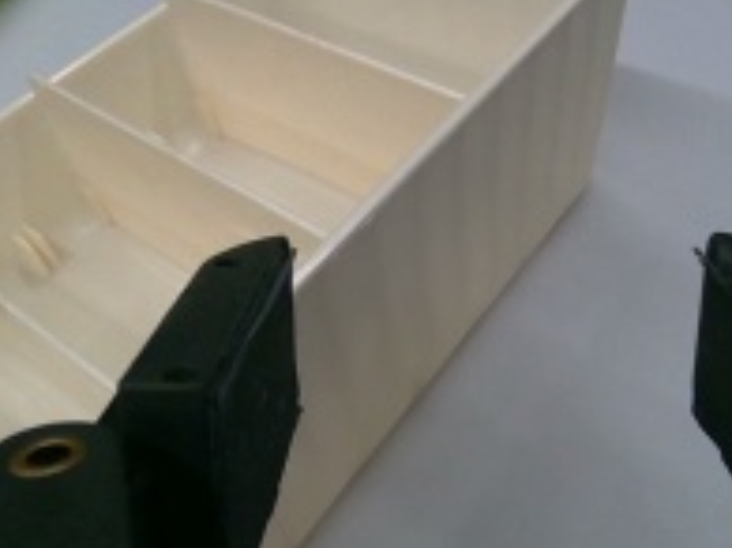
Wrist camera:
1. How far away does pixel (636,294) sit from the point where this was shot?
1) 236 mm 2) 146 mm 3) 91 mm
1
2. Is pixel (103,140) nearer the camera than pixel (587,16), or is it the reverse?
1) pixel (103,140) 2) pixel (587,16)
2
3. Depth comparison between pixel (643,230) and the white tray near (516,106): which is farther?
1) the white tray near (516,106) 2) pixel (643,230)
2
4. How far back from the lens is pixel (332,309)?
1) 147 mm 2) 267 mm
1
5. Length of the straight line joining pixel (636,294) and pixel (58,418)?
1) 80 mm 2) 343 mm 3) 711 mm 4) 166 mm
4
